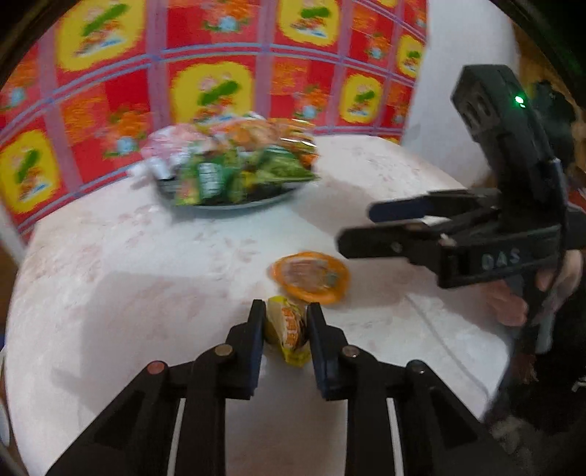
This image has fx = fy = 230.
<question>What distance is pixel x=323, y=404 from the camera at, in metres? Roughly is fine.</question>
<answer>Estimated at 0.09 metres.</answer>
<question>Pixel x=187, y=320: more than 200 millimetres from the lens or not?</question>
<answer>No.</answer>
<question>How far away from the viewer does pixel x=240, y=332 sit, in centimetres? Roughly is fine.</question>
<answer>9 centimetres, roughly.</answer>
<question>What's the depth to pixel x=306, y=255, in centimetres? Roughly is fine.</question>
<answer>About 16 centimetres.</answer>
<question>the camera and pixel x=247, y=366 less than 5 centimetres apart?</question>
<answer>No.</answer>
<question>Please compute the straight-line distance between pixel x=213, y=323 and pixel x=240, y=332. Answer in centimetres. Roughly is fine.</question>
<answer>4 centimetres</answer>
